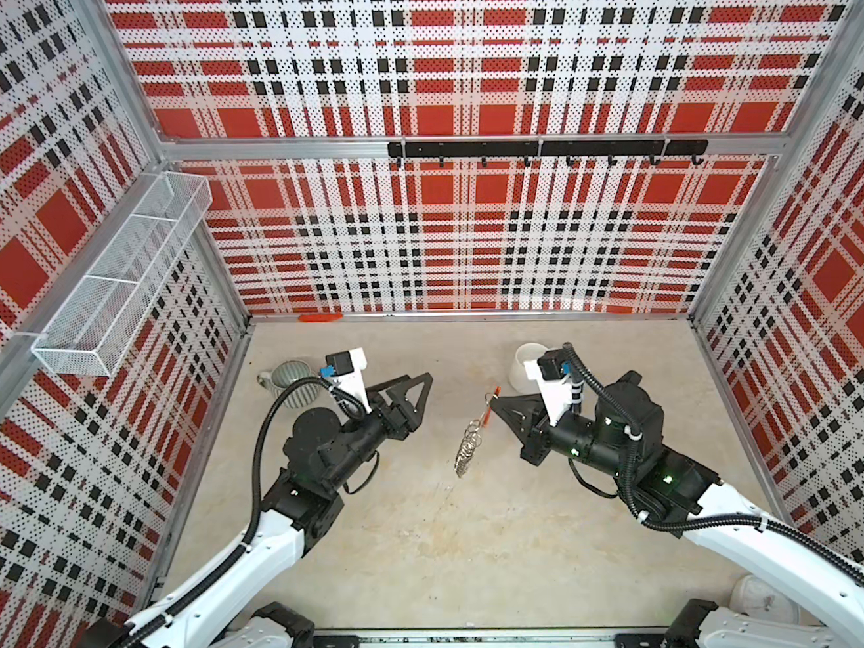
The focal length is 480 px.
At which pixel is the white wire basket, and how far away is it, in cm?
(81, 341), 69.0 cm
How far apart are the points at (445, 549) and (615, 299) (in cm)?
78.1
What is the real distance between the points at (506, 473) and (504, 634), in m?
0.290
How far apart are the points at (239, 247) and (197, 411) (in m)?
0.391
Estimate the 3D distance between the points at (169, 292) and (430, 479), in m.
0.655
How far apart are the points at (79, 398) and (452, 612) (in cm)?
68.1
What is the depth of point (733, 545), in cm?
49.5
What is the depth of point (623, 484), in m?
0.556
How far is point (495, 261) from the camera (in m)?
1.184
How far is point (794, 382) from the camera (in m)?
0.935
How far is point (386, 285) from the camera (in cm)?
124.5
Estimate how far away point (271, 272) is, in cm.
118.6
